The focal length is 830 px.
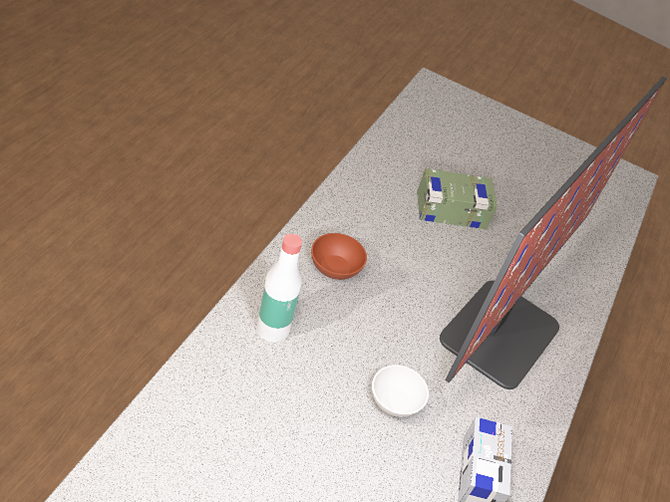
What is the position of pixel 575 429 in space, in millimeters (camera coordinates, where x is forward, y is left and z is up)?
(2374, -694, -516)

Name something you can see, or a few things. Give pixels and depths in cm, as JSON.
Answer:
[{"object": "bowl", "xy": [400, 390], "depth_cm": 143.9}, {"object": "box", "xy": [486, 462], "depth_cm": 129.6}, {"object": "bottle", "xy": [281, 293], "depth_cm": 136.7}]

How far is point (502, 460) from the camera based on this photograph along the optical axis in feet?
4.278

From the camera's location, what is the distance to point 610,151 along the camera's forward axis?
1.333 meters

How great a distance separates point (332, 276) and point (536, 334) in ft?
1.340

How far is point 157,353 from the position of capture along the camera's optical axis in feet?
7.501

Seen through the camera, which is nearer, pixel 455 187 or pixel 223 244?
pixel 455 187

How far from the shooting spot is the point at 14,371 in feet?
7.112

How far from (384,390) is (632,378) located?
1.401 meters

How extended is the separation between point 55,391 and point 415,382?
1126 mm

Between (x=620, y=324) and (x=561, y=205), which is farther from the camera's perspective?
(x=620, y=324)

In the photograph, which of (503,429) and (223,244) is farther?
(223,244)

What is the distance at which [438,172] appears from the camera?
175.9cm

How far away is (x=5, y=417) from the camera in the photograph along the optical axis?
81.69 inches

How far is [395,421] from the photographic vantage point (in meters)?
1.399

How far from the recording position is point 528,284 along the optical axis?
1455 millimetres

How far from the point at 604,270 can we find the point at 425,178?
0.431m

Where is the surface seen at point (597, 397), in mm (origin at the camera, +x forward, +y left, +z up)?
(2469, -788, -441)
